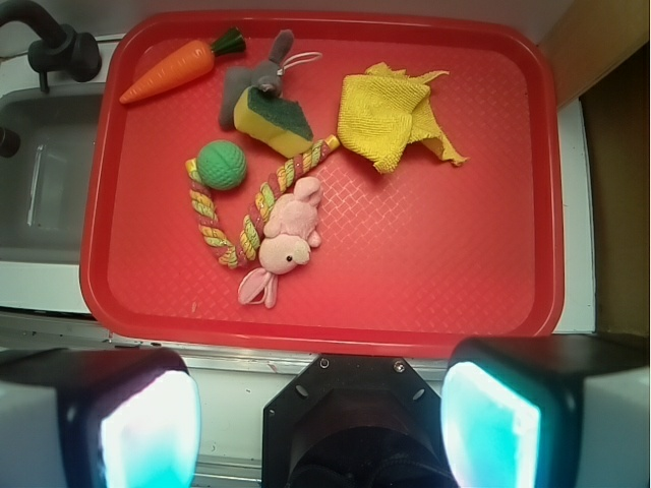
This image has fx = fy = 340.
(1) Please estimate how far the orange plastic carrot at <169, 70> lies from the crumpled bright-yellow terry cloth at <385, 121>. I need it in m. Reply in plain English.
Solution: Roughly 0.196 m in a straight line.
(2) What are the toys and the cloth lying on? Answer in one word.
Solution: Tray
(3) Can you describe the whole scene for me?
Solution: A red tray holds a toy carrot, a grey plush bunny, a yellow and green sponge, a green ball, a twisted multicoloured rope, a pink plush bunny and a crumpled yellow cloth. Most of the items are on the left side of the tray, and the right side is mostly empty. A grey sink with a dark faucet is on the left, and parts of a gripper show at the bottom.
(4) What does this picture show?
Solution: It shows a red tray beside a sink, seen from above, with soft toys, a toy carrot, a ball, a rope, a sponge and a cloth on it.
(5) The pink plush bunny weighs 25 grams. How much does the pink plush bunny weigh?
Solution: The pink plush bunny weighs 25 grams.
